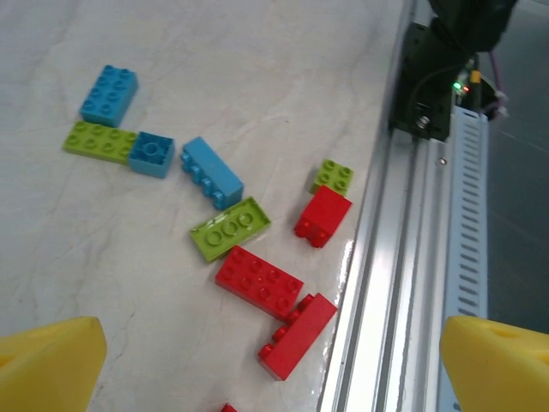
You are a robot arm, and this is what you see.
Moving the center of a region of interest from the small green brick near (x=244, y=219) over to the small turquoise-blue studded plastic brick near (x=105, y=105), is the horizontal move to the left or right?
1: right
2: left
2: left
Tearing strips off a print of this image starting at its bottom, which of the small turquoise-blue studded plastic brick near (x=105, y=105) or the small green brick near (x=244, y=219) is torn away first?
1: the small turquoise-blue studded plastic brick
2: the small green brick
2: the small green brick
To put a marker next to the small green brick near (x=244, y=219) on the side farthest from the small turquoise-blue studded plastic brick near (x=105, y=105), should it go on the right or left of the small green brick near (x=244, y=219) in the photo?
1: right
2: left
1: right
